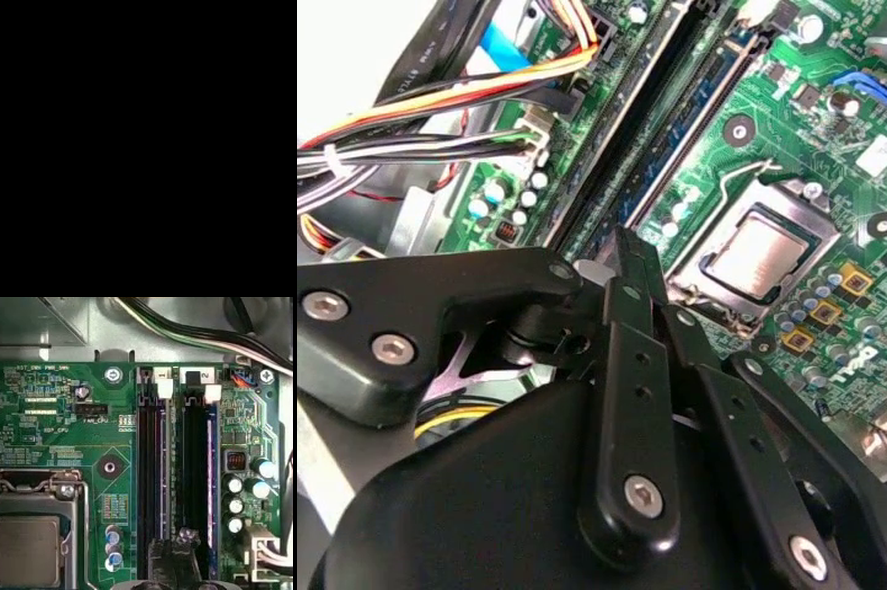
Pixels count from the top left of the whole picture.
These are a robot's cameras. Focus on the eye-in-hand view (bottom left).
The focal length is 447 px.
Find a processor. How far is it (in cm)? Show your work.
Position in the image: (29, 549)
Opposite edges: (27, 515), (27, 589)
Apparent size = 589 - 515 = 74 px
Real size ~ 3.4 cm
Depth = focal length * real size / apparent size = 447 * 3.4 / 74 = 20.5 cm
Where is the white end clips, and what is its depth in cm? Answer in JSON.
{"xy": [165, 388], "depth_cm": 19.2}
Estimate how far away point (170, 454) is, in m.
0.206
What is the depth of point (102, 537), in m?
0.209
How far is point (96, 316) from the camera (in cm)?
22.3
